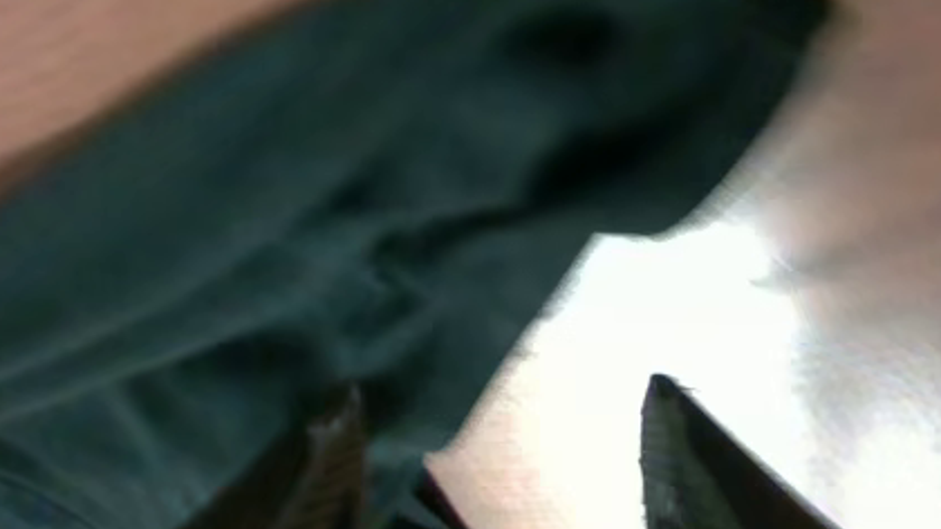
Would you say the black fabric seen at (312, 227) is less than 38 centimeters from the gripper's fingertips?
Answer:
Yep
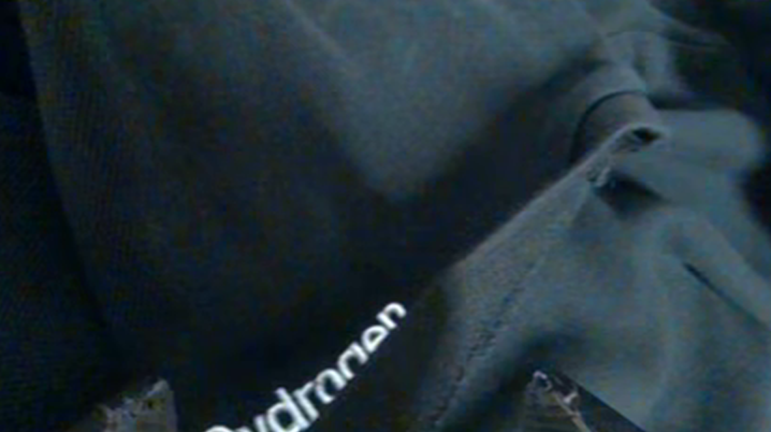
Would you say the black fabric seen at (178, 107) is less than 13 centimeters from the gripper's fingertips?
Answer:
Yep
